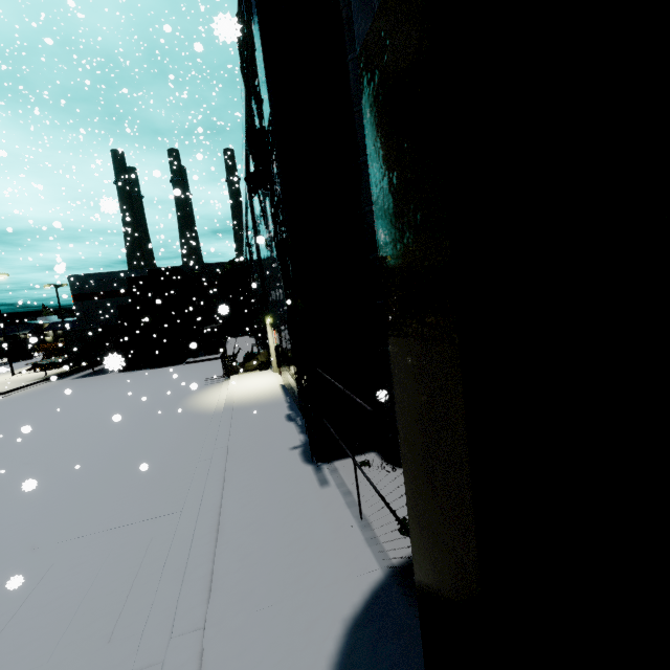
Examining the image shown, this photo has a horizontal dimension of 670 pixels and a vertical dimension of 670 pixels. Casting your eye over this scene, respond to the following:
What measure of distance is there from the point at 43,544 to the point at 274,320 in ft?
33.1

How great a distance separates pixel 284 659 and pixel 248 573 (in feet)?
4.09

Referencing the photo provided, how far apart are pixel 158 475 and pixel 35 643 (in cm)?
401

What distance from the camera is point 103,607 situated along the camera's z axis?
427 cm

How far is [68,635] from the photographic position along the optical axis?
392 cm

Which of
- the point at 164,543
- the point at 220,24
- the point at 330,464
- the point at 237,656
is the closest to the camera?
the point at 220,24

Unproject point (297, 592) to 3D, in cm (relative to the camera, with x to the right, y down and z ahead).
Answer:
(-42, 293, 382)

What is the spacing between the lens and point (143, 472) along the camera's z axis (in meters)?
8.09

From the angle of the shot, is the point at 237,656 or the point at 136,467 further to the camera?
the point at 136,467

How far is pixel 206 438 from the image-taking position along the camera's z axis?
9.70 m

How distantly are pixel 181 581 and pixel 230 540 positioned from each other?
72 centimetres

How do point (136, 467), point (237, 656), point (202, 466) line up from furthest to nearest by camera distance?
point (136, 467), point (202, 466), point (237, 656)

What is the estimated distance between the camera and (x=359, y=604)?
11.7 ft

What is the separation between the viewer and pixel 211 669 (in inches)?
122

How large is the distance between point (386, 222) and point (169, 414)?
43.6 feet

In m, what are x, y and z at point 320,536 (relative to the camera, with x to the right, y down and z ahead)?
(-0.20, 2.82, 4.69)

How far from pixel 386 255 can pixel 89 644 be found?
5321mm

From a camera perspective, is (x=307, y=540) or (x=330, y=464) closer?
(x=307, y=540)

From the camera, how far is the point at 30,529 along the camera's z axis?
6.28 metres

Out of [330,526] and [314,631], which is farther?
[330,526]

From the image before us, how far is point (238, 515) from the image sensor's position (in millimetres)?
5422

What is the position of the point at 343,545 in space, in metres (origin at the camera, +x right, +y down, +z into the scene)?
(0.12, 2.80, 4.45)

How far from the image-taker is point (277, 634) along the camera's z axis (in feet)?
11.0
